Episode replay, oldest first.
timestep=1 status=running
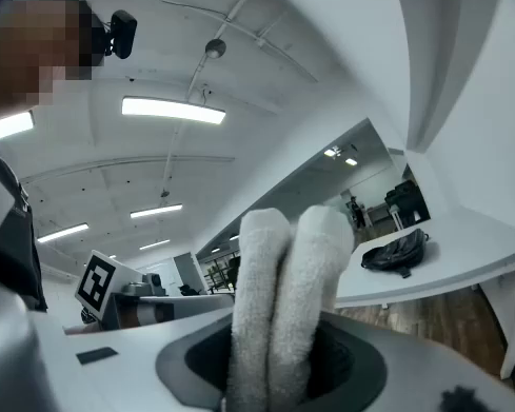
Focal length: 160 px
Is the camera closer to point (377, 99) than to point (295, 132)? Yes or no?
Yes.
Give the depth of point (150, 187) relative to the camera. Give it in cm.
I'd estimate 375 cm.
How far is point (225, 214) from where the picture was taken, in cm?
471 cm from the camera.
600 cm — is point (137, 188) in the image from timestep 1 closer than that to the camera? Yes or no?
Yes.
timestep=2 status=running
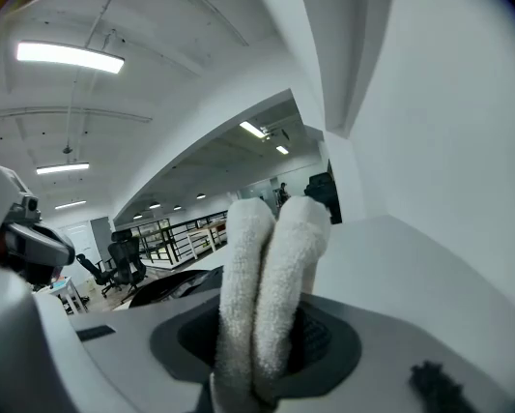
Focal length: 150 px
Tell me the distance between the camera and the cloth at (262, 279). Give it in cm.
Roughly 7 cm from the viewpoint.
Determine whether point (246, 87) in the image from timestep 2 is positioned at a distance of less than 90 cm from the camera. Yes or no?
No.
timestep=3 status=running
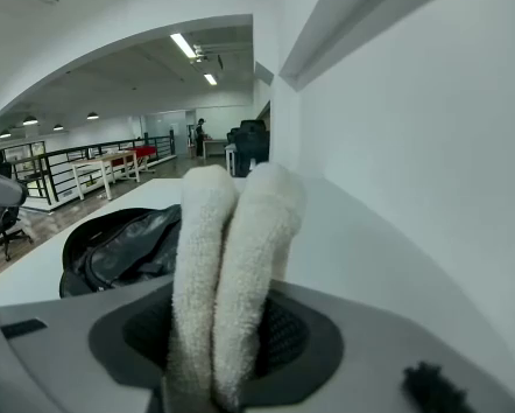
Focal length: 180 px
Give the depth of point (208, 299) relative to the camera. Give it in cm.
That's 7 cm.
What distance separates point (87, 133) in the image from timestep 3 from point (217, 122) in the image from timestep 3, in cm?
Around 425 cm.
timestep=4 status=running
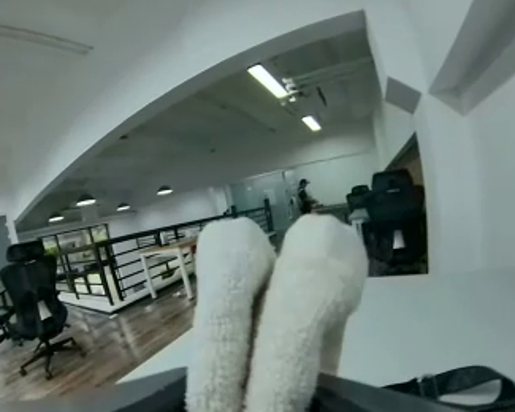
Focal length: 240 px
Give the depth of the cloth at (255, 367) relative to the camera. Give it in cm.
I'd say 6 cm.
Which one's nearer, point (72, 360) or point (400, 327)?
Point (400, 327) is nearer.
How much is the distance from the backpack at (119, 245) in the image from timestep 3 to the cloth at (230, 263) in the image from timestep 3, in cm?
Just about 31 cm.
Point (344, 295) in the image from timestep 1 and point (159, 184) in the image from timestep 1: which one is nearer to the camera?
Going with point (344, 295) in the image from timestep 1.
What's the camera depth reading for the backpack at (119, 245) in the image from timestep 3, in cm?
Close to 26 cm.
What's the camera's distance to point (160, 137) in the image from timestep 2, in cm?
It's roughly 256 cm from the lens.
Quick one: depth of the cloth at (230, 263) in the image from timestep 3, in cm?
The depth is 7 cm.
